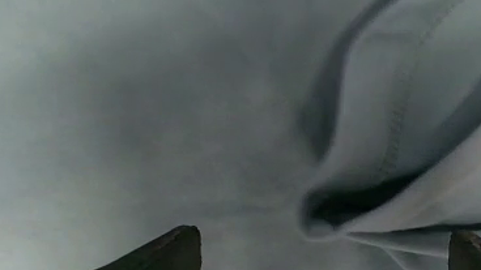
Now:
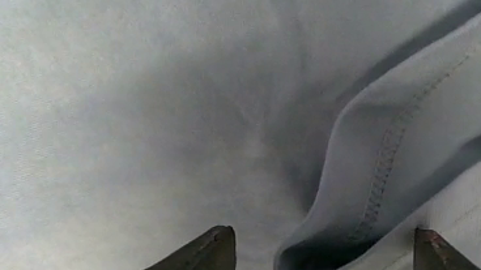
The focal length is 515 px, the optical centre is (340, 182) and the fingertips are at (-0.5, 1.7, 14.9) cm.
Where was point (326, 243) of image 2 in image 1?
[345, 184]
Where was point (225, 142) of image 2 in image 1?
[227, 87]
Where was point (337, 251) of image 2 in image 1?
[358, 192]
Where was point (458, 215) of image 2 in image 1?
out of view
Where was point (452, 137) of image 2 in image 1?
[471, 69]
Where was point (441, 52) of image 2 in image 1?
out of view
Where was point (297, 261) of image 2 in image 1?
[314, 207]
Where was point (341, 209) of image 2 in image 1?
[359, 150]
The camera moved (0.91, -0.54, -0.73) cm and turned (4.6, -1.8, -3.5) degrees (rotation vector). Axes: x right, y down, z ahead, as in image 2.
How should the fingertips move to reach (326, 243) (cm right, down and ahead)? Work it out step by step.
Same point in image 1: (345, 184)
Lens distortion: small
With the camera's turn undone = (345, 184) rotated by (-4.6, 1.8, 3.5) degrees = (360, 226)
Parallax in x = 360 - 326 = 34 px
Pixels from centre = 360 - 340 = 20 px
Depth = (focal length * move right - pixels from centre * move ahead) / parallax = (515 * 0.91 - 20 * (-0.73)) / 34 = (468.65 - (-14.6)) / 34 = 483.25 / 34 = 14.2 cm
Right of the camera = (x - centre x) * depth / focal length = (326 - 340) * 14.2 / 515 = -0.4 cm
Down from the camera = (y - centre y) * depth / focal length = (243 - 182) * 14.2 / 515 = 1.7 cm
Offset = (right, down, depth) - fingertips = (-0.4, 1.7, 14.2) - (-0.5, 1.7, 14.9) = (0.1, 0.0, -0.7) cm
Between the fingers? yes
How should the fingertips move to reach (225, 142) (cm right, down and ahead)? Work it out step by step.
Same point in image 1: (227, 87)
Lens distortion: small
With the camera's turn undone = (227, 87) rotated by (-4.6, 1.8, 3.5) degrees = (250, 124)
Parallax in x = 250 - 225 = 25 px
Pixels from centre = 250 - 340 = -90 px
Depth = (focal length * move right - pixels from centre * move ahead) / parallax = (515 * 0.91 - (-90) * (-0.73)) / 25 = (468.65 - 65.7) / 25 = 402.95 / 25 = 16.1 cm
Right of the camera = (x - centre x) * depth / focal length = (225 - 340) * 16.1 / 515 = -3.6 cm
Down from the camera = (y - centre y) * depth / focal length = (142 - 182) * 16.1 / 515 = -1.3 cm
Offset = (right, down, depth) - fingertips = (-3.6, -1.3, 16.1) - (-0.5, 1.7, 14.9) = (-3.1, -3.0, 1.2) cm
Between the fingers? no
